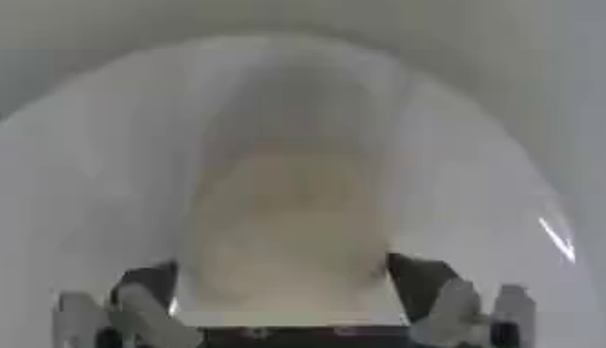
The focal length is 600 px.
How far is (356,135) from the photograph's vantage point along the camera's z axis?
0.238 meters

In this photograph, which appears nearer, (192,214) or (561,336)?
(192,214)

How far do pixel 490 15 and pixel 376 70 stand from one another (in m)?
0.085

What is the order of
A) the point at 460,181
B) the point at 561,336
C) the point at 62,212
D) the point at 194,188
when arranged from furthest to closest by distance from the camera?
the point at 561,336 > the point at 460,181 > the point at 194,188 > the point at 62,212

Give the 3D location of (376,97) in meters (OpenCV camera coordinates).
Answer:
(0.028, -0.030, 0.234)

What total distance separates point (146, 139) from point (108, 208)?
0.094 ft

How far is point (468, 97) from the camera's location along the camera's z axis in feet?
0.908

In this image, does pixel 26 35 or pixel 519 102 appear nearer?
pixel 26 35

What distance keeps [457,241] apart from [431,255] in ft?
0.042

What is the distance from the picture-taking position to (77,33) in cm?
21.5

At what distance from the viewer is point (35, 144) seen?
0.189m

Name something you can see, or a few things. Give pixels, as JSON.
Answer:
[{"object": "round white dough bun", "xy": [287, 223]}]

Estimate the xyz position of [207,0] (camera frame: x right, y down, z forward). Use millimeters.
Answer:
(-39, -69, 232)

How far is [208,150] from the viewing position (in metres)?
0.221

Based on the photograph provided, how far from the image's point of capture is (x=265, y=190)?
22.8cm

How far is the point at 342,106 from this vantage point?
231 mm

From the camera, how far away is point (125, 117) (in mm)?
201

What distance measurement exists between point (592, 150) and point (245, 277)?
189mm
